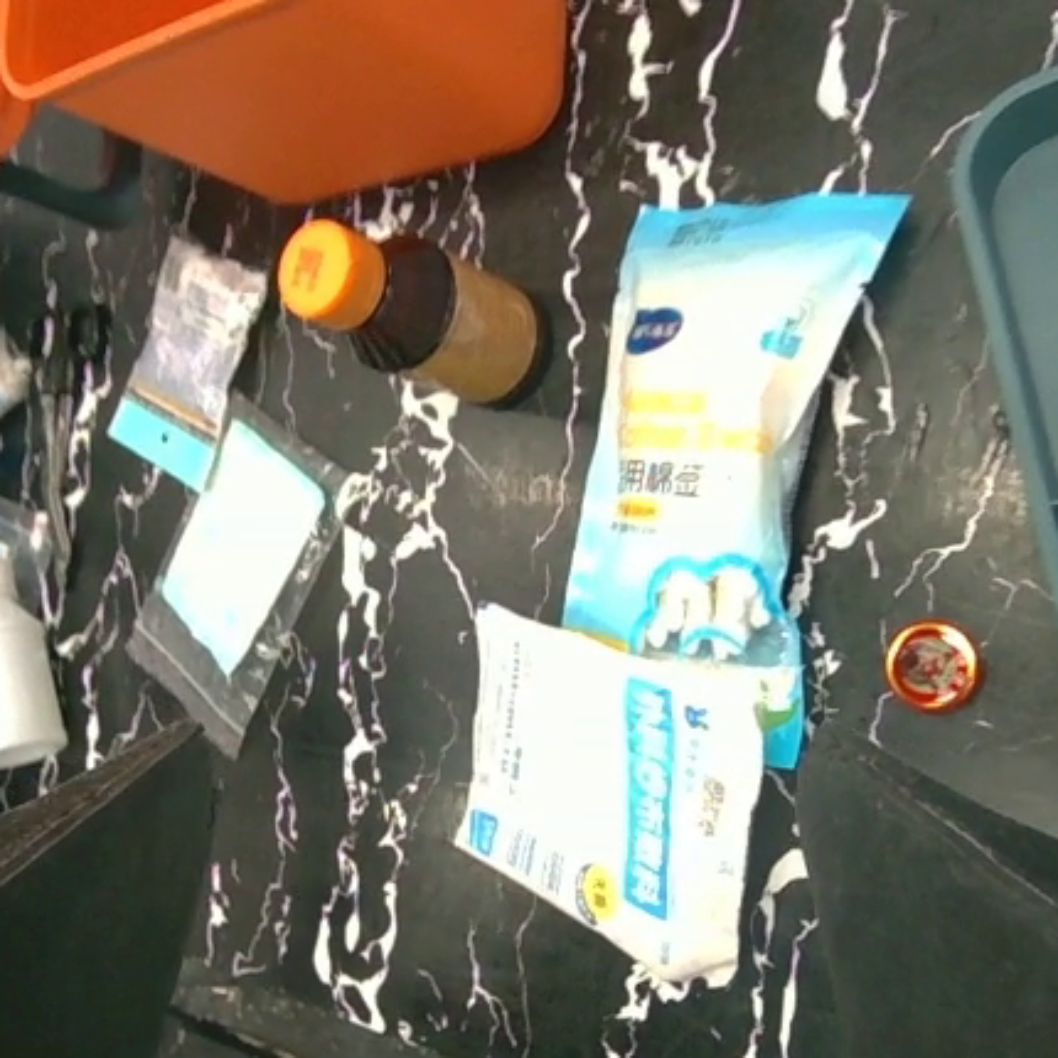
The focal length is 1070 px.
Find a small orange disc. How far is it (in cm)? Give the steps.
Location: (931, 658)
Opposite edges: (889, 681), (978, 651)
Size in pixels = √((978 − 889)² + (681 − 651)²) = 94 px
True size ≈ 2.5 cm
Depth = focal length × true size / size in pixels = 1070 × 2.5 / 94 = 28.5 cm
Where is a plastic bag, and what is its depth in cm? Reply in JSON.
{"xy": [257, 535], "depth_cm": 45.4}
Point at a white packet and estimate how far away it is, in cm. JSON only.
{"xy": [611, 731], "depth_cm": 32.4}
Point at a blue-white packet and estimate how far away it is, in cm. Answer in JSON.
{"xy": [741, 271], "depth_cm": 32.0}
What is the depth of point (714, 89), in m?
0.349
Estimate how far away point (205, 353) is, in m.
0.461
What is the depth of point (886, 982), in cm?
11.0
